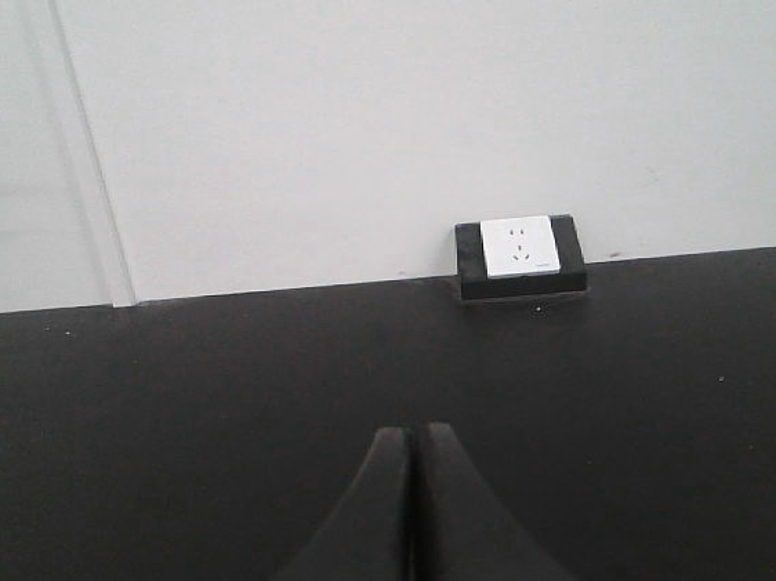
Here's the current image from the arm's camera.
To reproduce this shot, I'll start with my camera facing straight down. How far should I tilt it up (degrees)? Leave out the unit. 68
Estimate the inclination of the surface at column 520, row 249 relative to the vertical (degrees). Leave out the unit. 59
